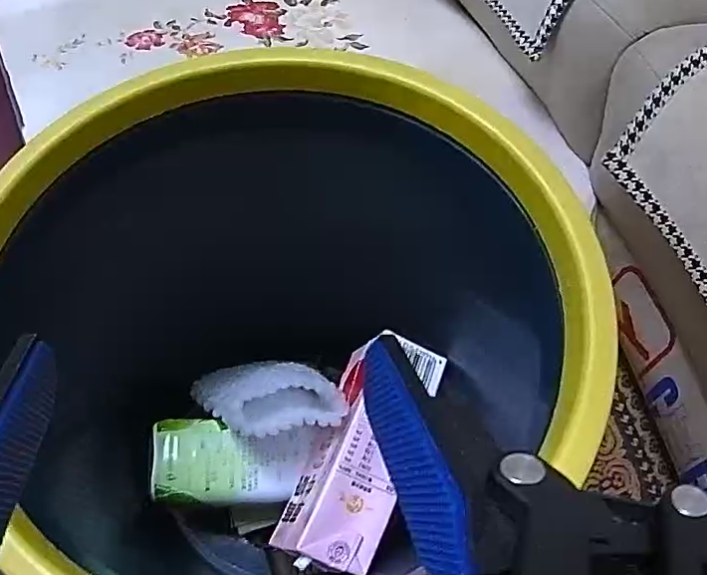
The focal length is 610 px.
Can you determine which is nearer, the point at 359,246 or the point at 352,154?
the point at 352,154

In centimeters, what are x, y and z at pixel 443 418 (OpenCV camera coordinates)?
(1.5, 2.1, 9.8)

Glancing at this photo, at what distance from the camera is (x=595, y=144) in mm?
784

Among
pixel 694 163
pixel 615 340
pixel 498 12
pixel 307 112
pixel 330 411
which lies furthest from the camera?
pixel 498 12

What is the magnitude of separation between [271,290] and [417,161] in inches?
4.64

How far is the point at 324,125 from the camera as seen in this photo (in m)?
0.256

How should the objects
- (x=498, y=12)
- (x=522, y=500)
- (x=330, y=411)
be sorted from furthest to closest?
(x=498, y=12) → (x=330, y=411) → (x=522, y=500)

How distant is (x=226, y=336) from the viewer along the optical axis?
34.4 centimetres

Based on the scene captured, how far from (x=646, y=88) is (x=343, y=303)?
514 mm

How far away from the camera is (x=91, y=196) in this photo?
9.35 inches

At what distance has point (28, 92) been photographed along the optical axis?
36.46 inches

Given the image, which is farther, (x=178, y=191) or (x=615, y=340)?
(x=178, y=191)

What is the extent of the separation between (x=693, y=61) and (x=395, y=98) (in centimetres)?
53.4

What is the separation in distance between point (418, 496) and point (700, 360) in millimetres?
707

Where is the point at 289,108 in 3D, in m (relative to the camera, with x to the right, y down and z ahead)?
(-0.026, -0.076, 0.251)

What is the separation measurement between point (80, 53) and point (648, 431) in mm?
1161

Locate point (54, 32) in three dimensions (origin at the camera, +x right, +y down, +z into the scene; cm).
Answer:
(-57.8, -50.0, 102.5)

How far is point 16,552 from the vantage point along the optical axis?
0.453 ft

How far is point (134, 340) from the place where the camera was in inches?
11.82

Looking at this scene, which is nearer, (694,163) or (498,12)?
(694,163)

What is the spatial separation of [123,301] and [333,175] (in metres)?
0.117

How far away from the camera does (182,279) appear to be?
303 mm

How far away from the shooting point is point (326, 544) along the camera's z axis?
0.261 metres
